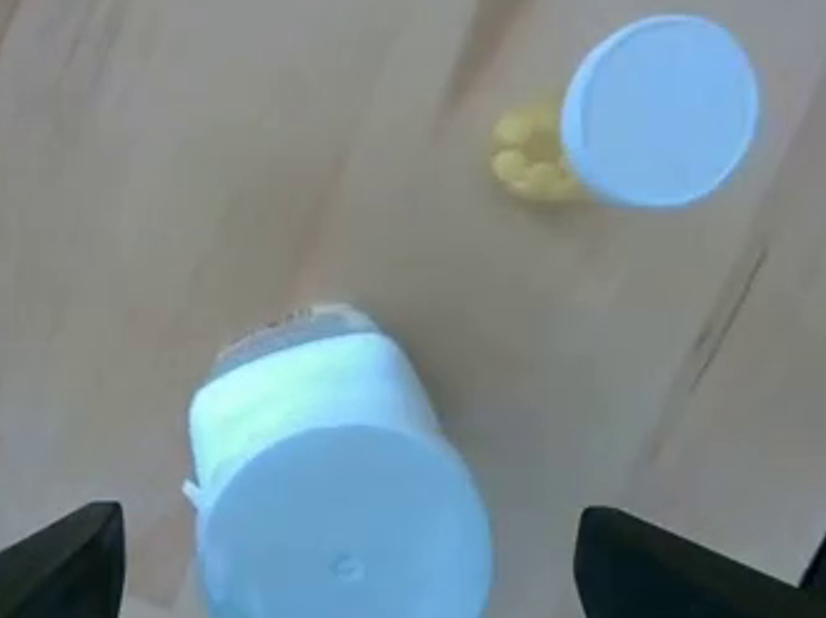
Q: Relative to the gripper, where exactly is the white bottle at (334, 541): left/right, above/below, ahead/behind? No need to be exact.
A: 1 centimeter left, 1 centimeter up and 1 centimeter back
